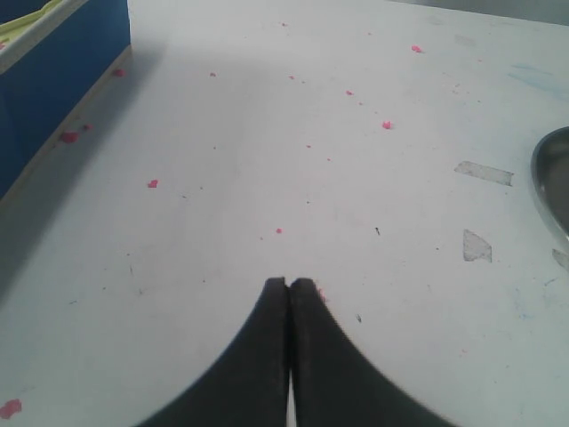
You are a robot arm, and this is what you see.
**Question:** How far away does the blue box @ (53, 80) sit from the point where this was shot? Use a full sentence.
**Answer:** The depth at the blue box @ (53, 80) is 311 mm.

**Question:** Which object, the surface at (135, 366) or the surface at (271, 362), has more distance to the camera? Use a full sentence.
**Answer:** For the surface at (135, 366) versus the surface at (271, 362), the deeper object is the surface at (135, 366).

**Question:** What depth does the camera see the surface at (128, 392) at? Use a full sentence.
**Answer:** The depth of the surface at (128, 392) is 216 mm.

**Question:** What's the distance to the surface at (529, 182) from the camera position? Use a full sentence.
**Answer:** The depth of the surface at (529, 182) is 381 mm.

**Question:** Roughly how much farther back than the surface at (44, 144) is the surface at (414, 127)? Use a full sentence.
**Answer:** The distance from the camera to the surface at (414, 127) minus the distance to the surface at (44, 144) comes out to 100 mm.

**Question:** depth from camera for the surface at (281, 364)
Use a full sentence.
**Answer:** The surface at (281, 364) sits 77 mm from the camera.

